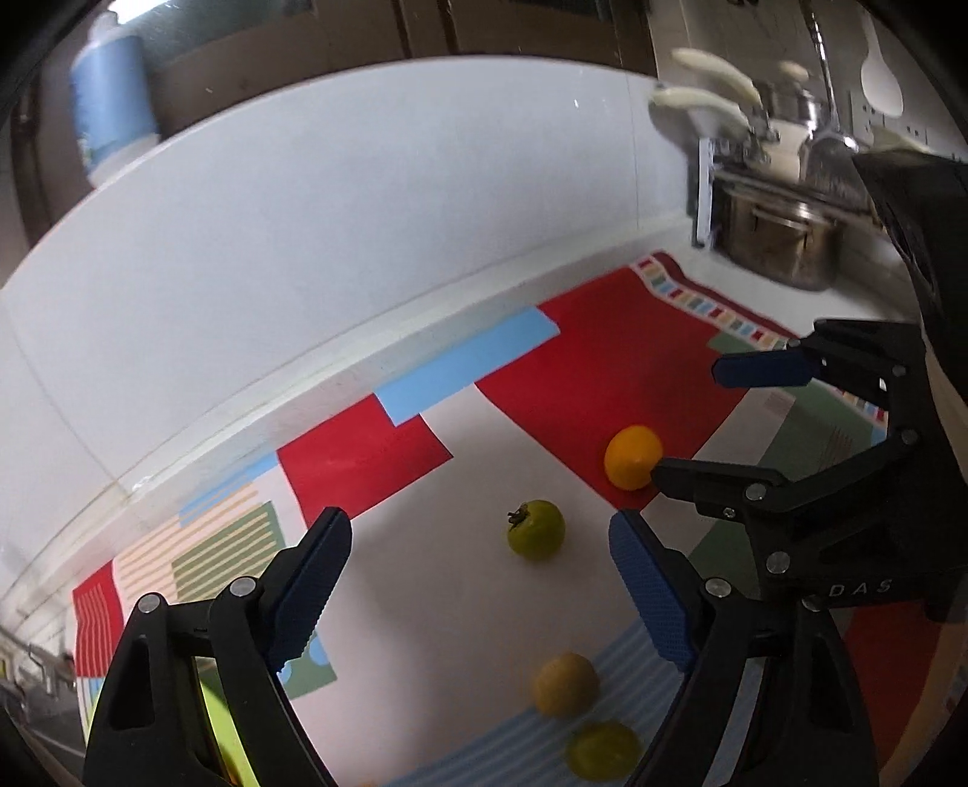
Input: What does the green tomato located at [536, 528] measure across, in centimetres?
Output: 2.7 cm.
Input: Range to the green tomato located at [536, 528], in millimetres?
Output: 164 mm.
